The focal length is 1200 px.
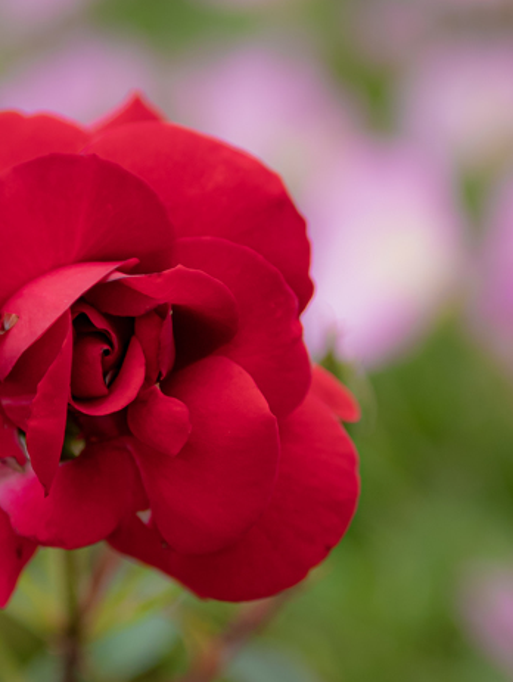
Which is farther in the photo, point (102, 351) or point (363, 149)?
point (363, 149)

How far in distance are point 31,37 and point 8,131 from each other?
98 cm

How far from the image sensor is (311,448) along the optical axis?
213mm

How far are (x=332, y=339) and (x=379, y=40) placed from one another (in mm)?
845

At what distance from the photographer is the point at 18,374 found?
20cm

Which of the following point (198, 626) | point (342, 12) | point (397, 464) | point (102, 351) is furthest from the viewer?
point (342, 12)

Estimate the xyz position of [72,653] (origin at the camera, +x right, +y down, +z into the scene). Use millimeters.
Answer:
(-39, 66, 247)

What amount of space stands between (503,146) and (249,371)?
0.72 meters

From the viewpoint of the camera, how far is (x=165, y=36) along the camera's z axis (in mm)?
1228

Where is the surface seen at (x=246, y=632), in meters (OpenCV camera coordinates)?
(0.00, 0.07, 0.29)

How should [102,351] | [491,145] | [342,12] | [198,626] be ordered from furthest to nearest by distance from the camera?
[342,12]
[491,145]
[198,626]
[102,351]

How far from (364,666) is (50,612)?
37cm

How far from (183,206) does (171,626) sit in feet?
0.46

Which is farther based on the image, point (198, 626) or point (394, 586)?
point (394, 586)

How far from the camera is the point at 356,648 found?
0.61 m

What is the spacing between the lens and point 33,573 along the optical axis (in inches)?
11.1

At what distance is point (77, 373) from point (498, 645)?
393 millimetres

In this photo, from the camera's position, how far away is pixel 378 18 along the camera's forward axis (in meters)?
1.08

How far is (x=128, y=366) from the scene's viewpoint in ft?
0.66

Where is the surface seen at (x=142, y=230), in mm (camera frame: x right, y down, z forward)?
(-20, -19, 207)

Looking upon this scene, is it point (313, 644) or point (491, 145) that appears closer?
point (313, 644)

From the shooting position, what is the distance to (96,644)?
0.30 metres

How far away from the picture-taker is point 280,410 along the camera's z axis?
211mm
